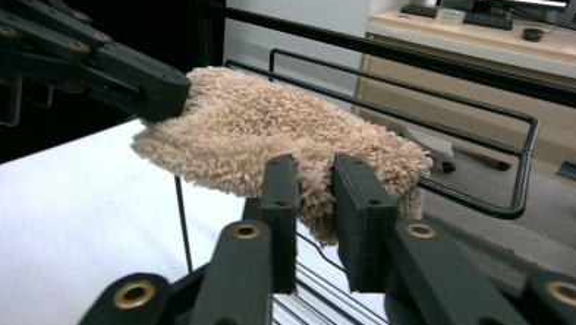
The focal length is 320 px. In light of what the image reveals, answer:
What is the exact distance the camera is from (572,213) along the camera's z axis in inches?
58.58

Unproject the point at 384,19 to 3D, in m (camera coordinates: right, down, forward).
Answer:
(0.381, -0.564, 1.249)

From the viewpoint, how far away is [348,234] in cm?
8.1

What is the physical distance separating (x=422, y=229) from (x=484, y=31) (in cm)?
139.7

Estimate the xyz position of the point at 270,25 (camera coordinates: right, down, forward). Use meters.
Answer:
(-0.069, -0.536, 1.236)

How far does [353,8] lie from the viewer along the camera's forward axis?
4.205 feet

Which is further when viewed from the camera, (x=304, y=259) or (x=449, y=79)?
(x=449, y=79)

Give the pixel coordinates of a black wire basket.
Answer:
(415, 88)

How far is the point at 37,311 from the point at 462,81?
134.3 cm

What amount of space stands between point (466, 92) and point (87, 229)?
50.34 inches

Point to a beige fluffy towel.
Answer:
(268,131)

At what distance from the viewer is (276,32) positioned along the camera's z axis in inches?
61.86

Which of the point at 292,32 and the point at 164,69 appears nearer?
the point at 164,69

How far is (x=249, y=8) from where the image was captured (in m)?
1.58

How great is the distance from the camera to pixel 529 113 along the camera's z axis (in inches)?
43.56

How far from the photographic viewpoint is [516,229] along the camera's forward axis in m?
1.37

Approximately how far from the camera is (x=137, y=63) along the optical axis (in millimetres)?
147

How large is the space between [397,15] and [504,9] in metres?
0.49

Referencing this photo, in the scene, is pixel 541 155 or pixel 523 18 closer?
pixel 541 155
